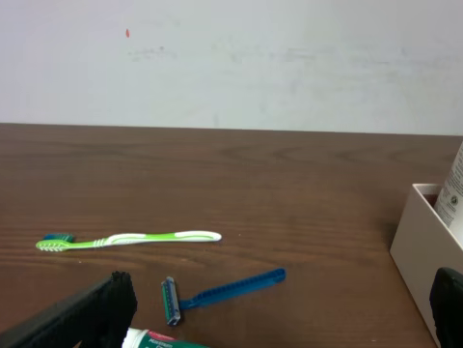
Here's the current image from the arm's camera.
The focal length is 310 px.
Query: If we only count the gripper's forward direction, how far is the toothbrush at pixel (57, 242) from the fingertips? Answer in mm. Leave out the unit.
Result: 192
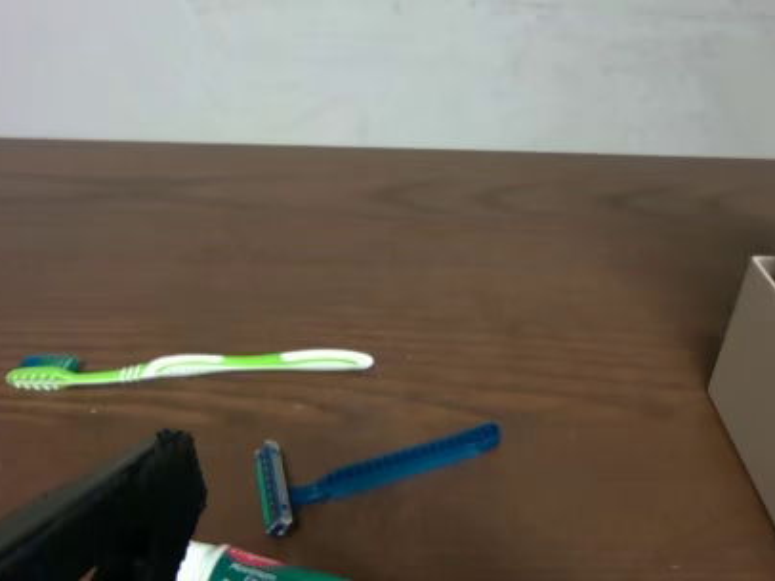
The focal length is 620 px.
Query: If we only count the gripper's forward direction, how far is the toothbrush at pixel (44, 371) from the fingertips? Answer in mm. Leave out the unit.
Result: 193
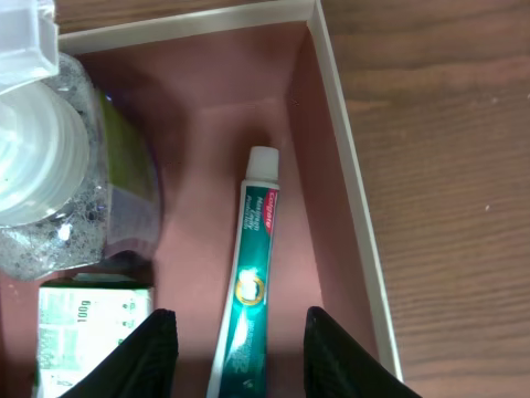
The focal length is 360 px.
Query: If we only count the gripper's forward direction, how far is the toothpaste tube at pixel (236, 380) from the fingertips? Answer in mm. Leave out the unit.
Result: 55
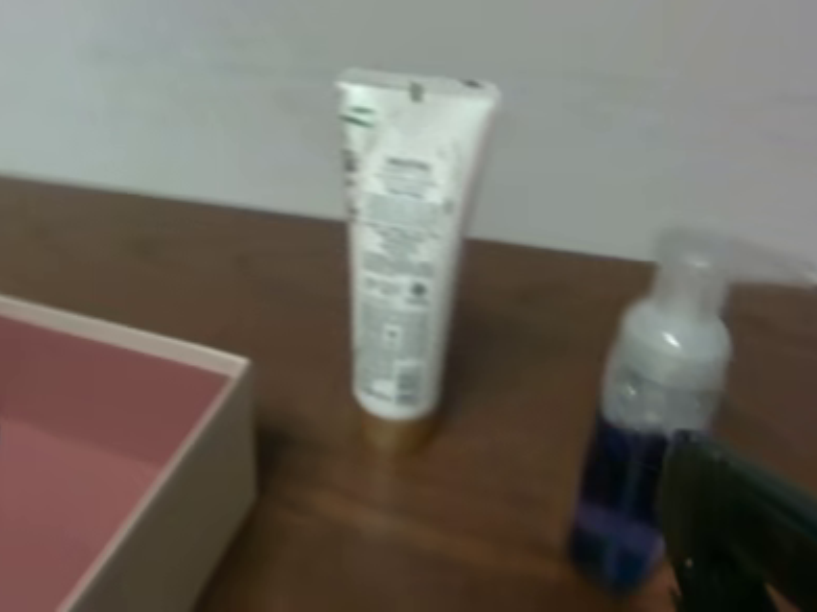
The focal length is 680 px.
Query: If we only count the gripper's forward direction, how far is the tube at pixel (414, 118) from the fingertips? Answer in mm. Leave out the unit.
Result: 237
